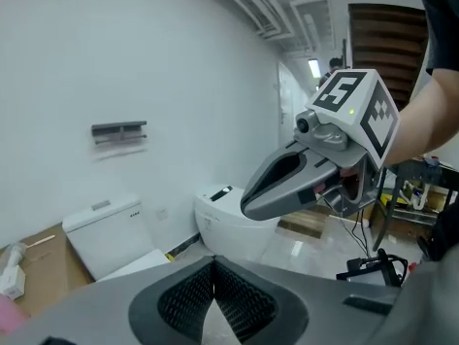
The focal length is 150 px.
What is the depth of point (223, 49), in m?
1.24
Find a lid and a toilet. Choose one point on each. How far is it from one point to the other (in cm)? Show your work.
Lid: pixel (103, 209), depth ≈ 55.1 cm
Toilet: pixel (230, 235), depth ≈ 101.3 cm
Difference across the image ≈ 65.7 cm
Depth difference = 101.3 - 55.1 = 46.2 cm
Total distance = sqrt(difference across the image^2 + depth difference^2) = sqrt(65.7^2 + 46.2^2) = 80.3 cm
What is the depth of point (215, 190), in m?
1.23
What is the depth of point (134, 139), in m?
0.82
